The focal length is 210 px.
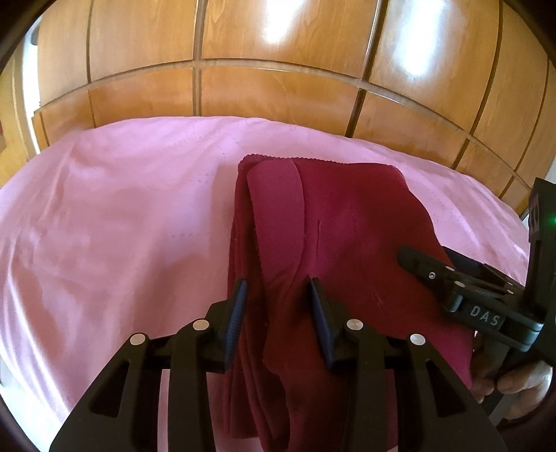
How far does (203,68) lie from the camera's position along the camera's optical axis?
14.55 inches

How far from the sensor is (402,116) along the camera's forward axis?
0.417 m

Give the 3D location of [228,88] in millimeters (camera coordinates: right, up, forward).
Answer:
(-113, 341, 414)

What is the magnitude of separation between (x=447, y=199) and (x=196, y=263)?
1.483ft

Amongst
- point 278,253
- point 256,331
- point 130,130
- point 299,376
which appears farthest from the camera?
point 130,130

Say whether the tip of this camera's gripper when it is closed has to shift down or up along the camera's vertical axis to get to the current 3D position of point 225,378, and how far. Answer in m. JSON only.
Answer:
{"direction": "down", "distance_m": 0.061}

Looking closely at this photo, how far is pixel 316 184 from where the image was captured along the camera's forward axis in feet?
0.604

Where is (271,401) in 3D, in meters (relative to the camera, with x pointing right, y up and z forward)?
(-0.003, -0.094, 0.092)

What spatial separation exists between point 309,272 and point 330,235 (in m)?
0.039

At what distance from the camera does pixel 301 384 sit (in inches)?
3.23

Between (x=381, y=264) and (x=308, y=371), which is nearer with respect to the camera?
(x=308, y=371)

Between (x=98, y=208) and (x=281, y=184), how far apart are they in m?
0.225

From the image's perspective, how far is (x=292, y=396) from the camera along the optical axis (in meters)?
0.079

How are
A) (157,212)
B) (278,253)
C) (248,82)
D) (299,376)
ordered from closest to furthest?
(299,376)
(278,253)
(157,212)
(248,82)

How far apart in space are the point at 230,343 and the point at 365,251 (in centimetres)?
12.4

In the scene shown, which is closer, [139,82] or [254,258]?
[254,258]

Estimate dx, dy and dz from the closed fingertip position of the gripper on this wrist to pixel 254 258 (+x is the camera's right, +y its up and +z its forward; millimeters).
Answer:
(-15, 17, 19)

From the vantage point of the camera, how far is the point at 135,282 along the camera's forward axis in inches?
5.88

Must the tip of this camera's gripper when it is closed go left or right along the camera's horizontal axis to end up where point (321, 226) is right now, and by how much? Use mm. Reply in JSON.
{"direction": "right", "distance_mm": 34}

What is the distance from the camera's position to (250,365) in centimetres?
10.8

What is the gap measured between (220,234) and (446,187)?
0.478 metres

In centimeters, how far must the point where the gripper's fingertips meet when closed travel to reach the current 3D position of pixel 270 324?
2.5

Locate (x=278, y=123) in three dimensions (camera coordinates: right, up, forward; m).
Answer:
(0.005, 0.231, 0.410)

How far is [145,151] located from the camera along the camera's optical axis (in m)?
0.287

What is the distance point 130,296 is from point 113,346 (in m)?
0.046

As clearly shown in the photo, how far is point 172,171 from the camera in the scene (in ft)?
0.836

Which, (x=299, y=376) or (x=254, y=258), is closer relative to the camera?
(x=299, y=376)
